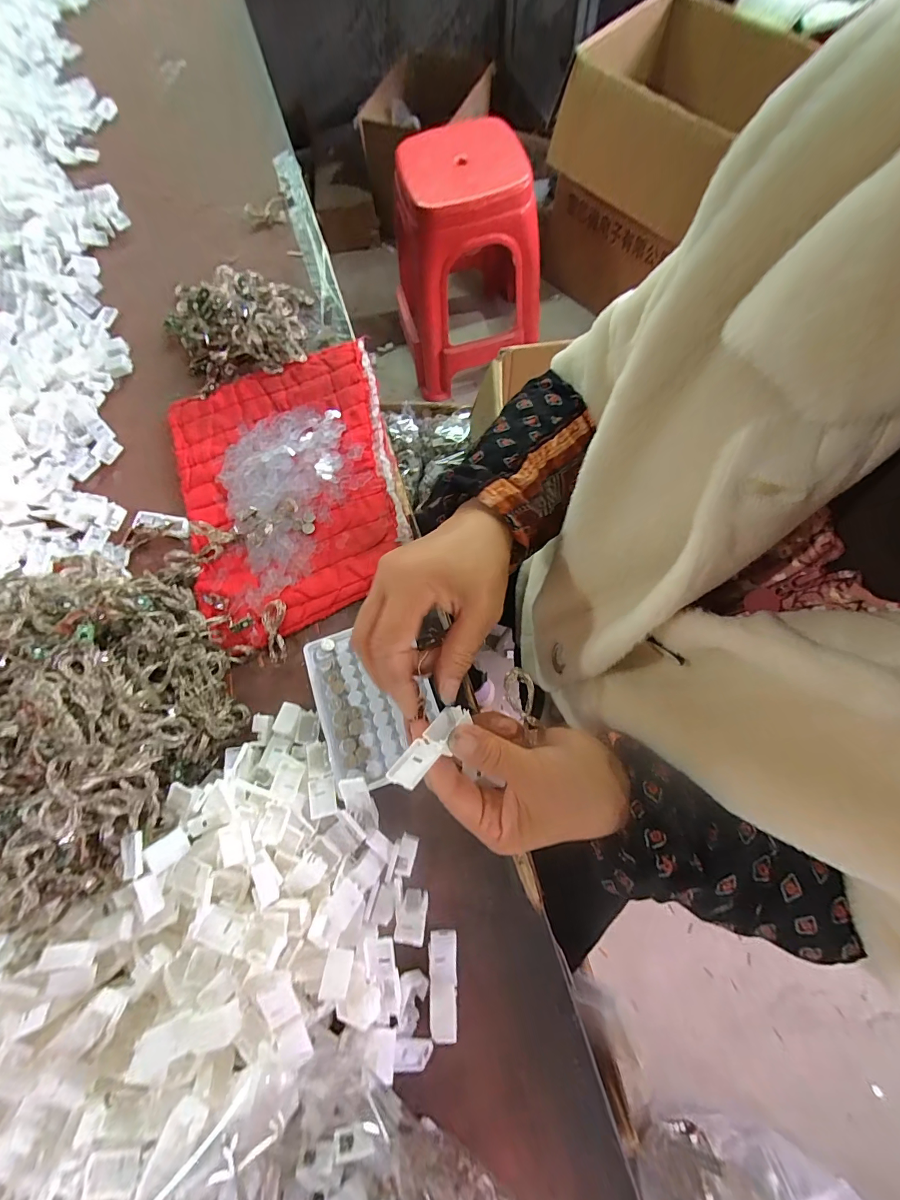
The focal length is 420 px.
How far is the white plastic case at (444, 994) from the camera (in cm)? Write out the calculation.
Opposite edges: (441, 929), (443, 1045)
True size: about 8.4 cm
Apparent size = sqrt((443 - 441)^2 + (1045 - 929)^2) = 116 px
Depth = focal length * true size / apparent size = 420 * 8.4 / 116 = 30.4 cm
